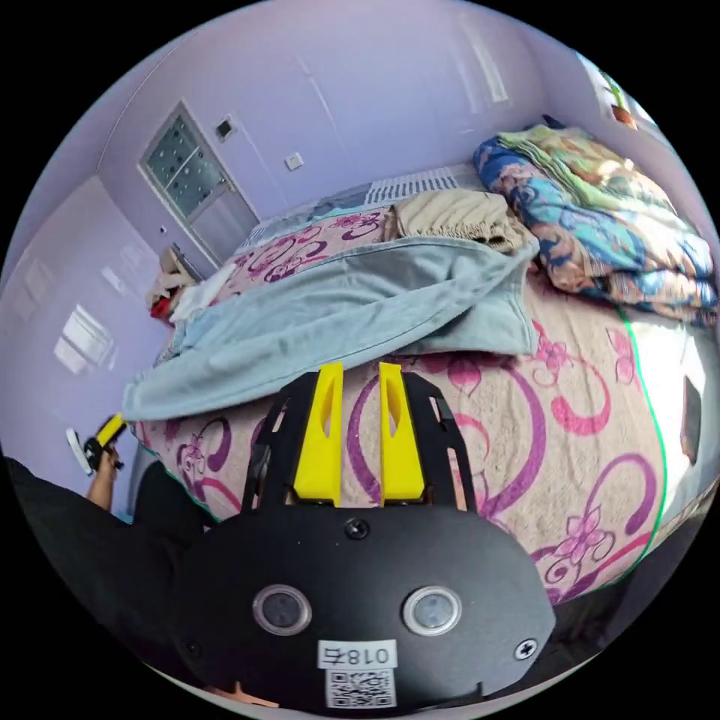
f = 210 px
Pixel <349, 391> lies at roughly 33.2 cm from the camera.
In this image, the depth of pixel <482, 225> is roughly 33.4 cm.
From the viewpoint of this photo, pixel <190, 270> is 186.0 cm away.
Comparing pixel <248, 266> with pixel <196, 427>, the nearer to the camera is pixel <196, 427>.
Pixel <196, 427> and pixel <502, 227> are 85.1 cm apart.
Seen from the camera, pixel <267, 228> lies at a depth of 121.8 cm.
